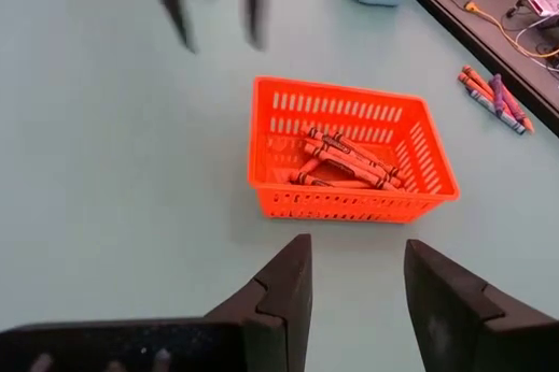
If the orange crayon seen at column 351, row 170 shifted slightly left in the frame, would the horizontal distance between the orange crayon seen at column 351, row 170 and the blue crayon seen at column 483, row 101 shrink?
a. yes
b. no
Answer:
b
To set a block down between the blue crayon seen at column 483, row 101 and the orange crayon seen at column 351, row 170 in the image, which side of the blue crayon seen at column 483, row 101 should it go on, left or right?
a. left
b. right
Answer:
a
